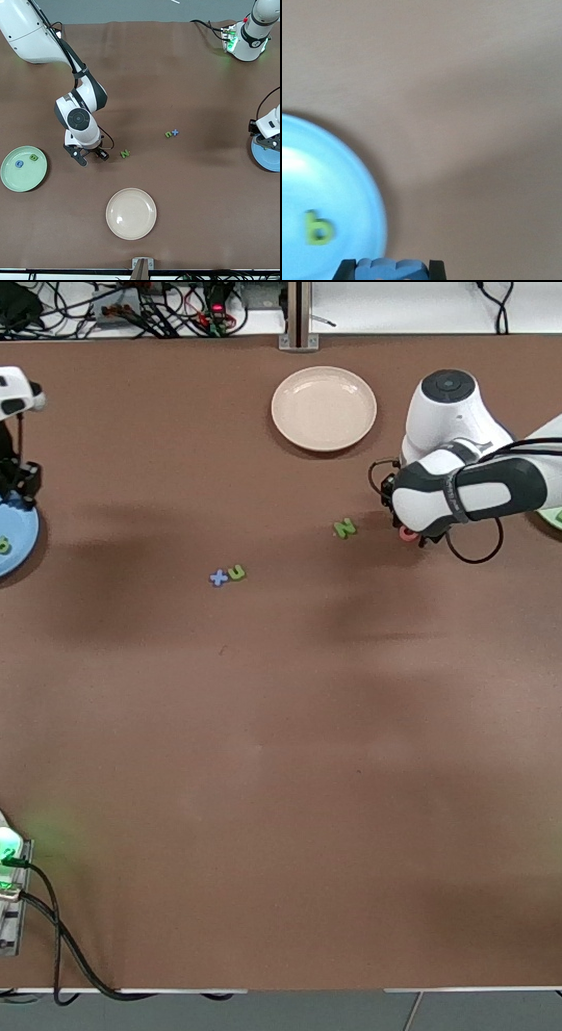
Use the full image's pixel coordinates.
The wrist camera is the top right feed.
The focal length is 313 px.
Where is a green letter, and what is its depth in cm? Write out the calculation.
Location: (318, 226)
Opposite edges: (305, 227), (333, 227)
Apparent size = 333 − 305 = 28 px
Actual size ≈ 2.6 cm
Distance = focal length × actual size ÷ apparent size = 313 × 2.6 ÷ 28 = 29.1 cm
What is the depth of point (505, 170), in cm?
28.4
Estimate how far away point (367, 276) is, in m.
0.146
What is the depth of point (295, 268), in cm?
30.0
